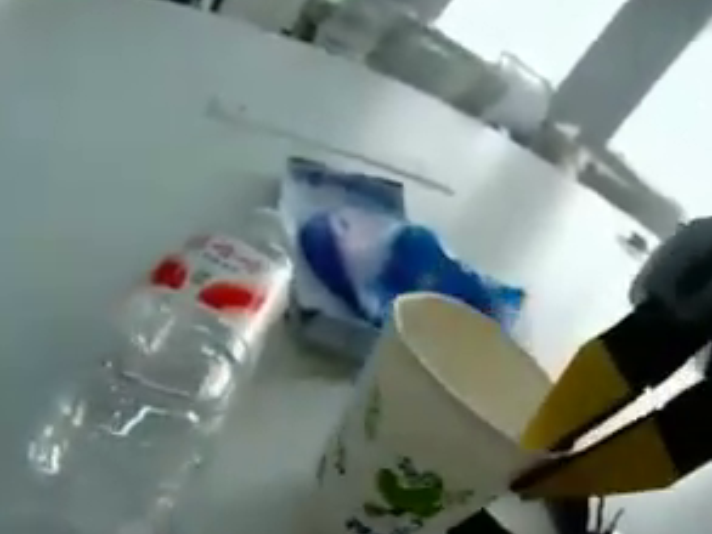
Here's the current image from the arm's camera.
Which is closer to the camera if you compare the white paper cup seen at (404, 435) and point (620, 154)? Answer in JSON.
Answer:
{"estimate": "white paper cup seen at (404, 435)"}
How far does the camera sit from point (640, 158)? (in inches) Answer in JSON.
Answer:
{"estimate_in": 99.2}
Estimate how far from the lens point (278, 277) is. (in inches) Answer in JSON.
Answer:
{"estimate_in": 8.0}
Which is farther out, point (132, 493) or point (698, 489)? Answer in JSON.
Answer:
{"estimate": "point (698, 489)"}
